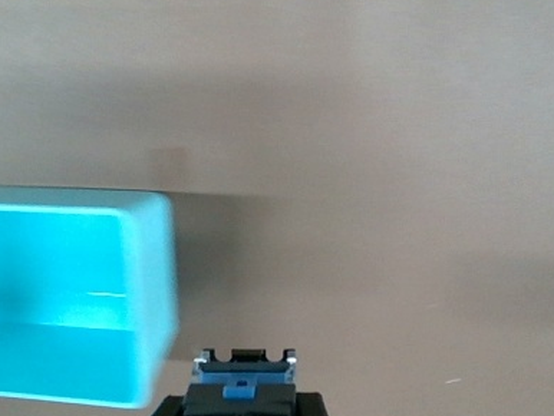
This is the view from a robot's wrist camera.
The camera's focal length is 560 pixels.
Q1. Where along the depth axis is the surface at (201, 96), counting from the camera? Tell me briefly.
A1. 319 millimeters.

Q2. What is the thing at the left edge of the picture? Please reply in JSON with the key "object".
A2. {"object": "cyan box"}

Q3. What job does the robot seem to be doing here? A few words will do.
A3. Unclear; perhaps approaching a container

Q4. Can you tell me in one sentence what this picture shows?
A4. A bright cyan box sits on a plain greyish-beige surface, with part of a black and blue gripper poking in at the bottom edge.

